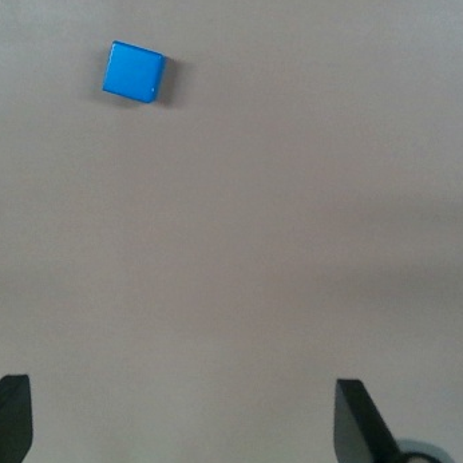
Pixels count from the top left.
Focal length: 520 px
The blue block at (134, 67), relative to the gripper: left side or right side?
left
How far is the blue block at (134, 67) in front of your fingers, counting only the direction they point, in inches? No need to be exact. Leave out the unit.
14
